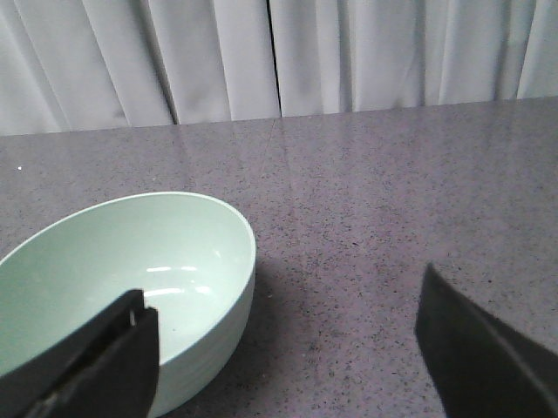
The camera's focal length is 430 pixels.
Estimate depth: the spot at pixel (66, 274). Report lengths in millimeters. 368 mm
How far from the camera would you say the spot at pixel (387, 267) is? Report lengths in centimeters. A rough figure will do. 41 cm
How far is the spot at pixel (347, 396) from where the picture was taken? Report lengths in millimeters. 308 mm
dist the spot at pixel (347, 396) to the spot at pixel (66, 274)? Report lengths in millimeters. 248 mm
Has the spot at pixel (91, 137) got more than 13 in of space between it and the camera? Yes
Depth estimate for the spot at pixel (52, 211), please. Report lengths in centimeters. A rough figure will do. 57 cm
